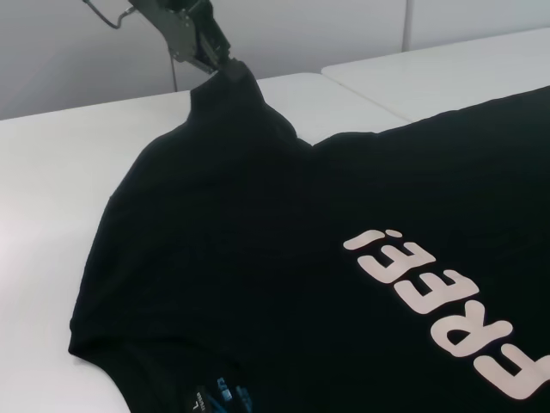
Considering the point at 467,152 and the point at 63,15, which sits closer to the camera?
the point at 467,152

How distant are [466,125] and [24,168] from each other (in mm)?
511

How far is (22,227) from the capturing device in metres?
0.475

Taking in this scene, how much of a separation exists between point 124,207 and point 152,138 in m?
0.179

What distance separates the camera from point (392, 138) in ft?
1.968

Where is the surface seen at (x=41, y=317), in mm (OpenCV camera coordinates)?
(-169, 77, 372)

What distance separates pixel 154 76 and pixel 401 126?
43.9cm

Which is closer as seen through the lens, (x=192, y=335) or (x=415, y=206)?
(x=192, y=335)

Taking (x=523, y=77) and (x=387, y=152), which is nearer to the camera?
(x=387, y=152)

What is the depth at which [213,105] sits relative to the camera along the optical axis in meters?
0.563

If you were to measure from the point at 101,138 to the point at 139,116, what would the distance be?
75 millimetres

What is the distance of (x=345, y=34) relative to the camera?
35.36 inches

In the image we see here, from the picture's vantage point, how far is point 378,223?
452mm

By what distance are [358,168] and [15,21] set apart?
557 millimetres

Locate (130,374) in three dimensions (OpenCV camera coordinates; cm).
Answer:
(-9.1, 10.1, 31.9)

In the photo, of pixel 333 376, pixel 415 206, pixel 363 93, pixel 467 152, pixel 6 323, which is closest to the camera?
pixel 333 376

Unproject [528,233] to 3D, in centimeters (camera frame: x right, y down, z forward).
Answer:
(20.4, 2.1, 43.2)

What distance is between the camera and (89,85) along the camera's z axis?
0.831 meters

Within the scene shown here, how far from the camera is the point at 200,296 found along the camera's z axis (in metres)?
0.378

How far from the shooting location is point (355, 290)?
1.245ft

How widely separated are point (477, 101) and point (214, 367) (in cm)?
54.6

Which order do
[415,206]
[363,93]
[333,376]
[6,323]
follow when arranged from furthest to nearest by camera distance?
[363,93] > [415,206] > [6,323] > [333,376]

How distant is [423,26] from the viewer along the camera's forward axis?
934mm
